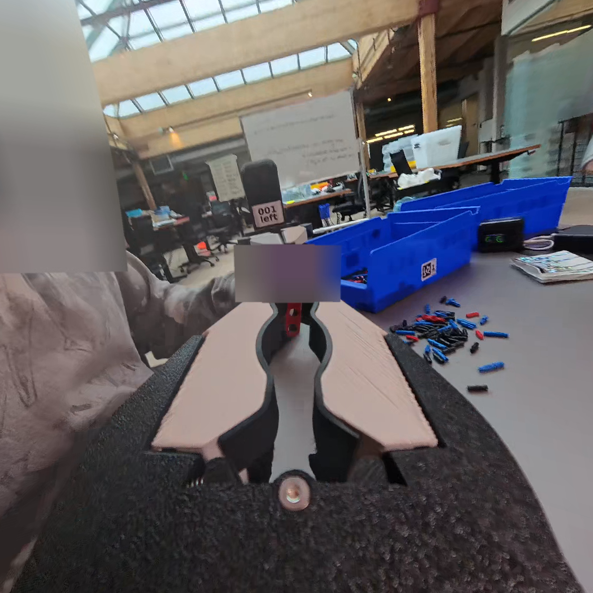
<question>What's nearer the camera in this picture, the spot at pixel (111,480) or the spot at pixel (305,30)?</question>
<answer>the spot at pixel (111,480)</answer>
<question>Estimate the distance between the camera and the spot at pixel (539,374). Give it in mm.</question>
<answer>about 262 mm</answer>
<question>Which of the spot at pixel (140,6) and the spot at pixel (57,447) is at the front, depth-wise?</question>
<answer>the spot at pixel (57,447)</answer>
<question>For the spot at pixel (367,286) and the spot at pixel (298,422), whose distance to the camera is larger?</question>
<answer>the spot at pixel (367,286)</answer>
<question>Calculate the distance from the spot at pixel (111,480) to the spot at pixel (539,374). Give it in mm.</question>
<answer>about 334 mm</answer>
